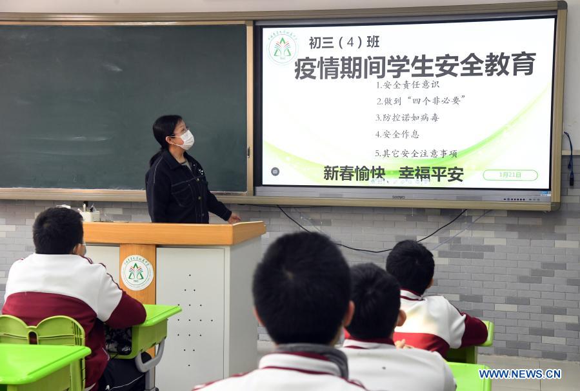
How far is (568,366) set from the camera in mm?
4023

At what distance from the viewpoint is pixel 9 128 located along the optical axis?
15.5 ft

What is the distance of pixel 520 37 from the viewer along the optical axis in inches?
157

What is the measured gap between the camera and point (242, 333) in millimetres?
3223

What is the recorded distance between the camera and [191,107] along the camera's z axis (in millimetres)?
4520

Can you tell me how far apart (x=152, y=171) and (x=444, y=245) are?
2157 mm

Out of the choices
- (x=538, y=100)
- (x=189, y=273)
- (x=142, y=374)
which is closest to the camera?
(x=142, y=374)

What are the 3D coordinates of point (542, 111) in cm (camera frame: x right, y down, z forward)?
(171, -57, 397)

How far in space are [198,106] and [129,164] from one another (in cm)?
71

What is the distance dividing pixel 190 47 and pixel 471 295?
2.80 meters

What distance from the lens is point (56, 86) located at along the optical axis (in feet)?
15.3

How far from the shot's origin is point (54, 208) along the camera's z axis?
2.22m

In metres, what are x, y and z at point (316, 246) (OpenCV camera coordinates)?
(0.05, 0.09, 1.00)

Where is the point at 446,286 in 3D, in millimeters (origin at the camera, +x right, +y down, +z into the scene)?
(1147, 668, 4297)

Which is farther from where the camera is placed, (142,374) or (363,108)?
(363,108)

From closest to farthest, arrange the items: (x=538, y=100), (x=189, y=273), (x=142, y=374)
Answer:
(x=142, y=374) < (x=189, y=273) < (x=538, y=100)

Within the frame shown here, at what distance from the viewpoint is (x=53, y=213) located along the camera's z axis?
2178 mm

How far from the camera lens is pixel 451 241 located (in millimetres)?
4266

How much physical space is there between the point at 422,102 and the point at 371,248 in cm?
112

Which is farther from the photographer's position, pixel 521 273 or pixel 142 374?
pixel 521 273

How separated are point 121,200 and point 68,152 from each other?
0.60m

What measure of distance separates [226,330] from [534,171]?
2379 mm
